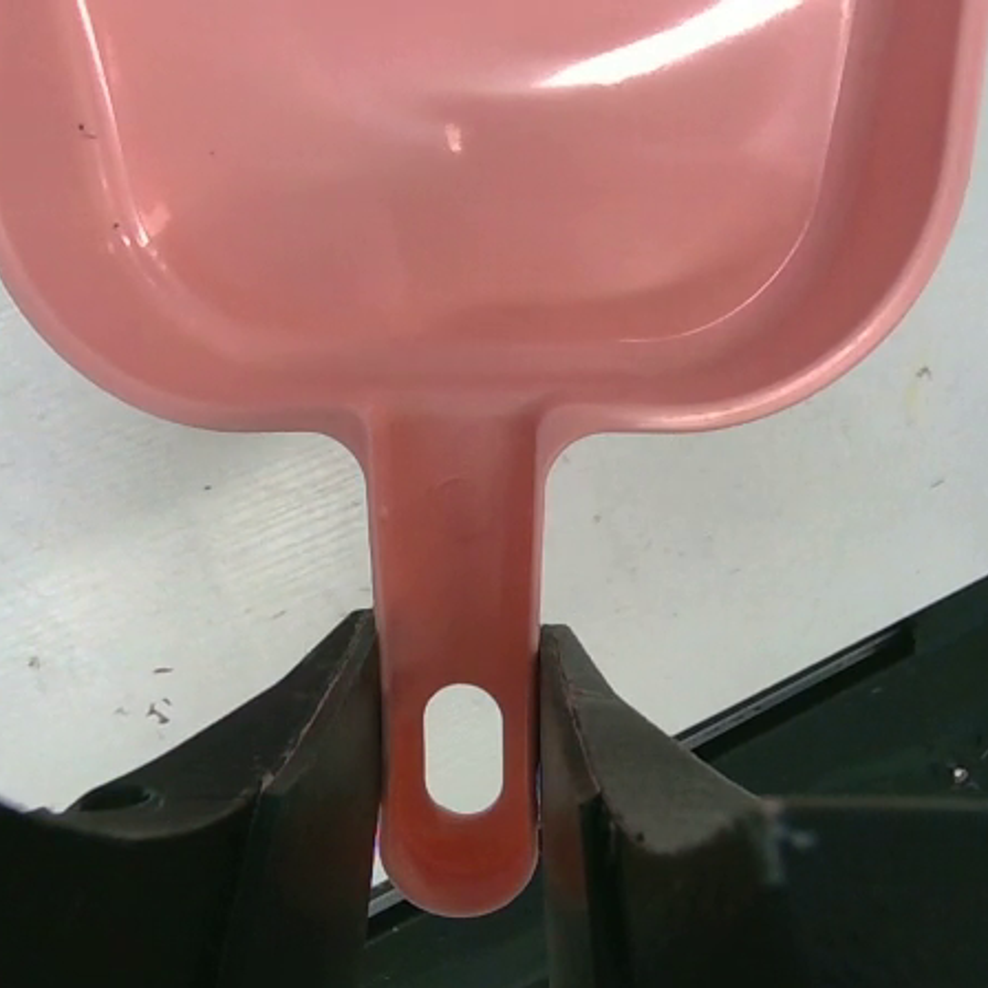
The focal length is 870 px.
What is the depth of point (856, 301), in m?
0.127
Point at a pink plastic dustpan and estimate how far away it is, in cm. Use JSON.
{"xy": [448, 237], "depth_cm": 14.0}
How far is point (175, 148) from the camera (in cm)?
13.4
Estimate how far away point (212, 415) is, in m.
0.128
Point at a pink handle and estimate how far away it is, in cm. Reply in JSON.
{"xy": [455, 479], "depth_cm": 12.8}
